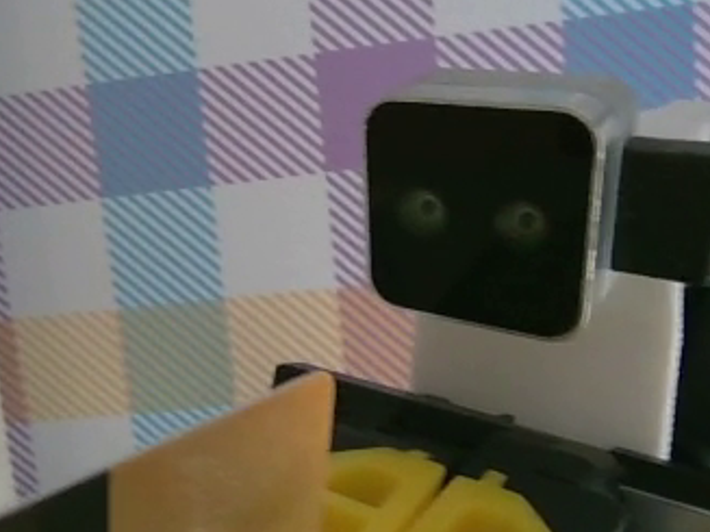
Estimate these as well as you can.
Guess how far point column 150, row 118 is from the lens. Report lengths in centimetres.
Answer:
~64.9 cm
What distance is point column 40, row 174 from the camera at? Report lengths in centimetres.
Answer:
~65.1 cm
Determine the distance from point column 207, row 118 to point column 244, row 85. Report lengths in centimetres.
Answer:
~3.7 cm
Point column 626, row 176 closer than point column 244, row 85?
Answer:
yes
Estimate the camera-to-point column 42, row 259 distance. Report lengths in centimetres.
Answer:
~65.9 cm
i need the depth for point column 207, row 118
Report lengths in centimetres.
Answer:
~65.1 cm
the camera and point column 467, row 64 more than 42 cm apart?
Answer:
yes
